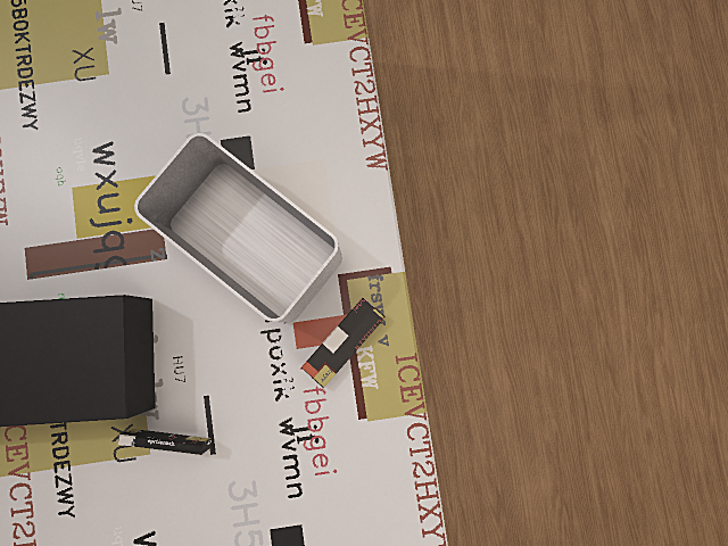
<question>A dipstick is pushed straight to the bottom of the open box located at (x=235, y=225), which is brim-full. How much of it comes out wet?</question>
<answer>5.7 centimetres</answer>
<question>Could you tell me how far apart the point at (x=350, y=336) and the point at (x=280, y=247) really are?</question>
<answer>7.8 centimetres</answer>
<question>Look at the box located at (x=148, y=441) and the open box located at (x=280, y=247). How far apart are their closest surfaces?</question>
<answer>9.0 centimetres</answer>
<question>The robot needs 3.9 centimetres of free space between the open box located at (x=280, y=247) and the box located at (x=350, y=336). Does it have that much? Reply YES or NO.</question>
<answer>NO</answer>
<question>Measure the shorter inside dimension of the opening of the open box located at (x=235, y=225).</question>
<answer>5.9 centimetres</answer>
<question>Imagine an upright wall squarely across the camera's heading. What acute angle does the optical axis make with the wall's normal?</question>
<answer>84 degrees</answer>
